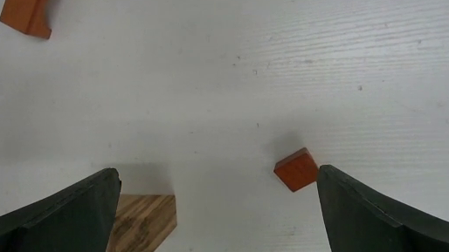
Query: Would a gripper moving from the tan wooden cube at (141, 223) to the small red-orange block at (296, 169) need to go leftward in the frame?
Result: No.
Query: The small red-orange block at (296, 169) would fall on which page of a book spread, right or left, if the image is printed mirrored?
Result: Left.
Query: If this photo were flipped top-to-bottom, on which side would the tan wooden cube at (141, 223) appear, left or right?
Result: Left.
